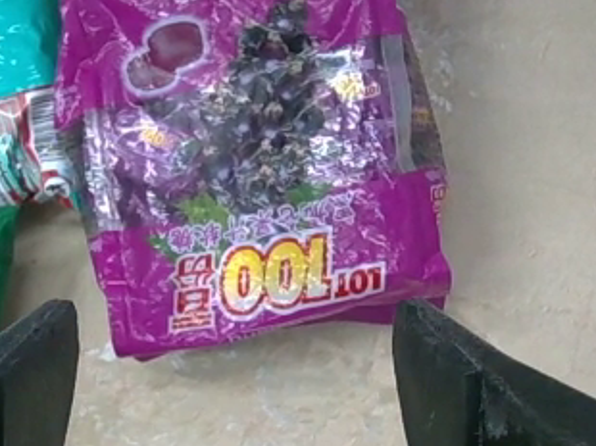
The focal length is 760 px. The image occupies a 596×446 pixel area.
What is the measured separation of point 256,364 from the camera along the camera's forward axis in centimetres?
33.1

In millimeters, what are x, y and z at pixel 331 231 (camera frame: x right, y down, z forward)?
(12, 3, 273)

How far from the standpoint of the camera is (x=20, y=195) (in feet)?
1.040

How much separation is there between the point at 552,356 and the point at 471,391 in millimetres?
235

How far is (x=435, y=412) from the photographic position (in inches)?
4.72

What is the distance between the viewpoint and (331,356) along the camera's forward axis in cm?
32.8

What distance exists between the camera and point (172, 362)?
1.099 feet

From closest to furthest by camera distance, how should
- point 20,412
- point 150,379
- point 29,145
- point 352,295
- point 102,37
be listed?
point 20,412 < point 352,295 < point 102,37 < point 29,145 < point 150,379

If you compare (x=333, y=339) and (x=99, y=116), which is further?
(x=333, y=339)

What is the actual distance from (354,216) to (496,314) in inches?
3.57

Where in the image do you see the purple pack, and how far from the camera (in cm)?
(245, 129), 28.2 cm

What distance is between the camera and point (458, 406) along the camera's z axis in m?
0.107

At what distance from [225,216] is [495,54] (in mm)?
138

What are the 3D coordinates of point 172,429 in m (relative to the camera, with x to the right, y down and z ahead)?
(-0.057, 0.092, 0.333)

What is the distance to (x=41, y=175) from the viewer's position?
314mm

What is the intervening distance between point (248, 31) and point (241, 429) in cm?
16.9

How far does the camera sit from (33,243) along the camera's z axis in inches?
13.60

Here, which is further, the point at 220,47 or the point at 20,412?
the point at 220,47
